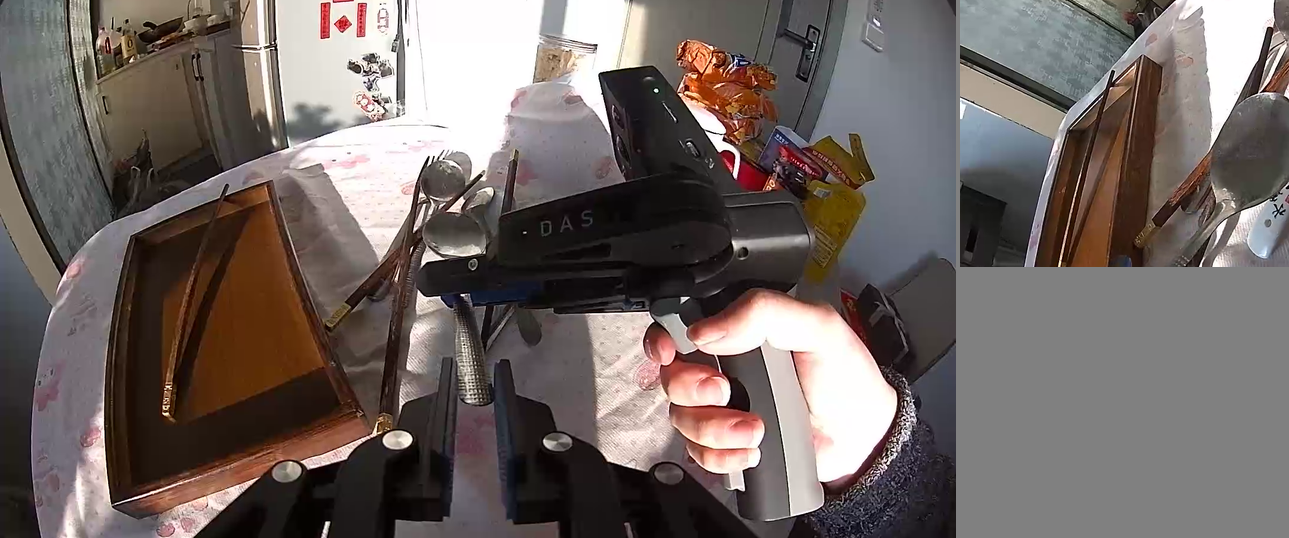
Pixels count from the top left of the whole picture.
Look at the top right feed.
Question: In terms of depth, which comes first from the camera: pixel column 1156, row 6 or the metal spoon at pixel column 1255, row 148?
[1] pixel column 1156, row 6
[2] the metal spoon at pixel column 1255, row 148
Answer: 2

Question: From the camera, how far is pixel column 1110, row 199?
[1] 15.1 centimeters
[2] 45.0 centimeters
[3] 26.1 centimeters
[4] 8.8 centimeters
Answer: 3

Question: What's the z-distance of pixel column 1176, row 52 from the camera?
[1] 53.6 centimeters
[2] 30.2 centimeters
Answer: 2

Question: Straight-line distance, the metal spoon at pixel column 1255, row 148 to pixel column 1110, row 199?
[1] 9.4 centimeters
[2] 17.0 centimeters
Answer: 2

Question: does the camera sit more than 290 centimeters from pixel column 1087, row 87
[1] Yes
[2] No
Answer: 2

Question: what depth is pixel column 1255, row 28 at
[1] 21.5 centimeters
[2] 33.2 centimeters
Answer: 1

